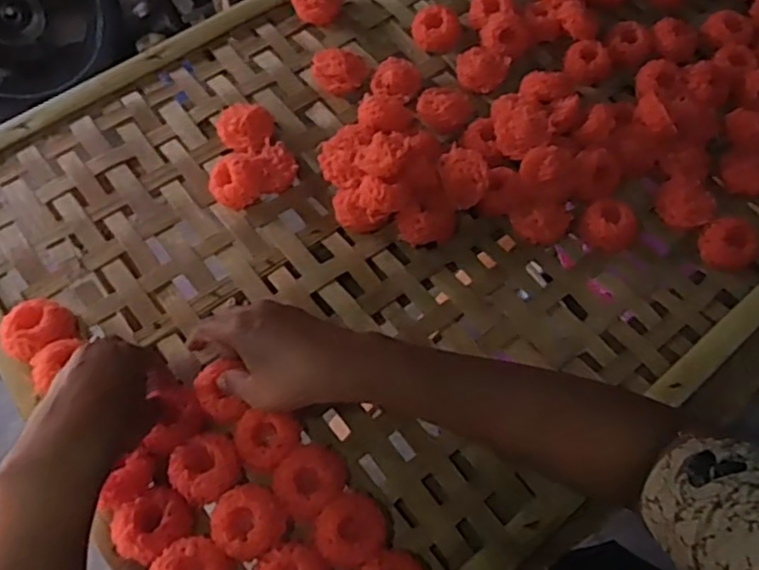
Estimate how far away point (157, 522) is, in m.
0.463
